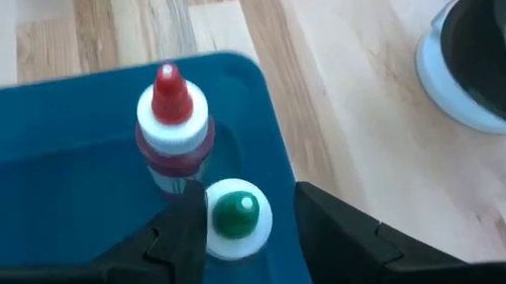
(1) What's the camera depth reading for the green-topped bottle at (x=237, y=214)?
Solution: 10.5 centimeters from the camera.
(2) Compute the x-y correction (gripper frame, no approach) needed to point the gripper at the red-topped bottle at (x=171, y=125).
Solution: Correction is 2.9 centimeters left and 1.7 centimeters up.
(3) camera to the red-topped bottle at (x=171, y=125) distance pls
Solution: 12.0 centimeters from the camera.
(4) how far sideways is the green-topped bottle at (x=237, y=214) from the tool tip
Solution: Should be 0.5 centimeters left.
